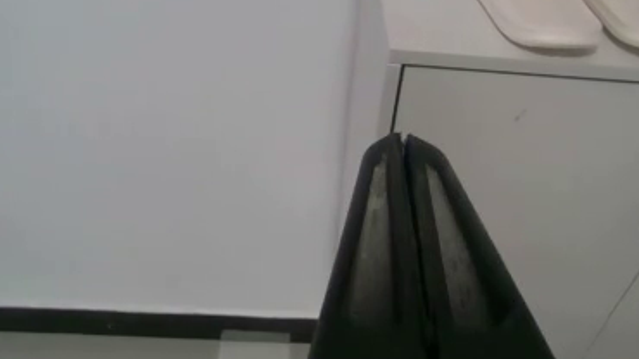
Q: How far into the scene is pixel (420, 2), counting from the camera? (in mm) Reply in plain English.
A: Pixel (420, 2) is at a depth of 323mm.
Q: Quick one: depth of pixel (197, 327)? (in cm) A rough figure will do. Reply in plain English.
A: From the viewpoint of this photo, pixel (197, 327) is 81cm away.
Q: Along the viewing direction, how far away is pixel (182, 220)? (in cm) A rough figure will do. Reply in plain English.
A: In camera coordinates, pixel (182, 220) has a depth of 68cm.
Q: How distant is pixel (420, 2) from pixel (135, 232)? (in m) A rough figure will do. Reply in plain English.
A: Straight-line distance, pixel (135, 232) to pixel (420, 2): 0.49m.
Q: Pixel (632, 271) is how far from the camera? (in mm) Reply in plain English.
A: Along the camera's viewing axis, pixel (632, 271) is 400mm out.
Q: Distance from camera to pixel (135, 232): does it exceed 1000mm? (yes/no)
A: No
